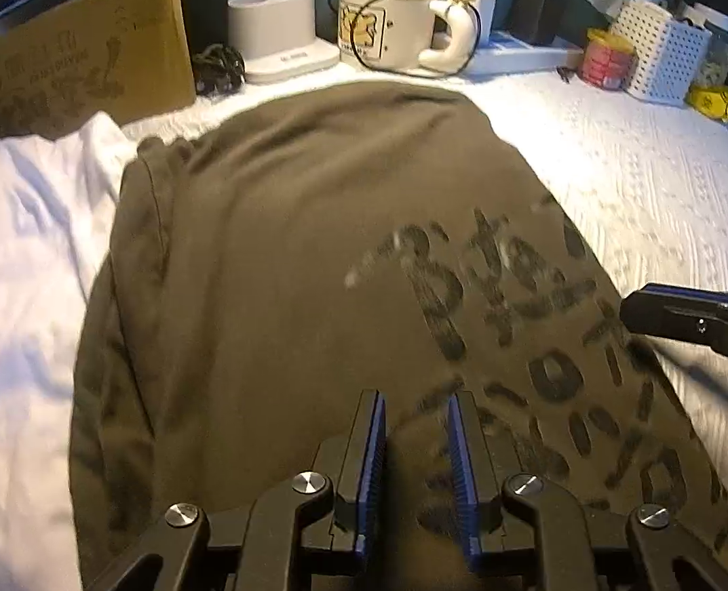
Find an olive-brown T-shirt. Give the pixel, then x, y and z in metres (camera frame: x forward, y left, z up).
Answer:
[298, 272], at (0.176, 0.028, 0.010)

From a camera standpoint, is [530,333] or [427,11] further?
[427,11]

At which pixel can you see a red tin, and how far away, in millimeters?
[607,58], 349 millimeters

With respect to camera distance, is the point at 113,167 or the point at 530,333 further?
the point at 113,167

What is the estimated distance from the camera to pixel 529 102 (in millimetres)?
339

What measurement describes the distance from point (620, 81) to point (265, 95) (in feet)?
1.29

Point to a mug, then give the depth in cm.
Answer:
(393, 28), 32.9 cm

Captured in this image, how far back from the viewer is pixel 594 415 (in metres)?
0.14

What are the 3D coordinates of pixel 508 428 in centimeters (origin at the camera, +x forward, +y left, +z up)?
(14.1, -5.2, -4.9)

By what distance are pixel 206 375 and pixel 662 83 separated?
0.54 meters

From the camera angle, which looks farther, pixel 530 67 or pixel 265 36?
pixel 530 67

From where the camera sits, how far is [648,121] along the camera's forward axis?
0.34m

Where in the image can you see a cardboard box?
(54, 68)

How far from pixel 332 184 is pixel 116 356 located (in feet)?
0.43

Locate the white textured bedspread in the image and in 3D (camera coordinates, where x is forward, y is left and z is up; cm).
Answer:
(692,204), at (25.8, -26.6, 7.8)

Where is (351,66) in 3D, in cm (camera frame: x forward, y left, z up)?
(37.3, 1.9, 22.9)

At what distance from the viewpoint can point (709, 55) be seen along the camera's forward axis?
319 mm

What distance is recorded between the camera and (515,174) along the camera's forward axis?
22.4 cm

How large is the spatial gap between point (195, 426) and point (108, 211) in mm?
144

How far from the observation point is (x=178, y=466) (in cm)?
12.6

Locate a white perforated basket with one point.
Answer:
(668, 51)

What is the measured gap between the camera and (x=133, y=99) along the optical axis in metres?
0.28

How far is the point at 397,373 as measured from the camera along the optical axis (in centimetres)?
15.3
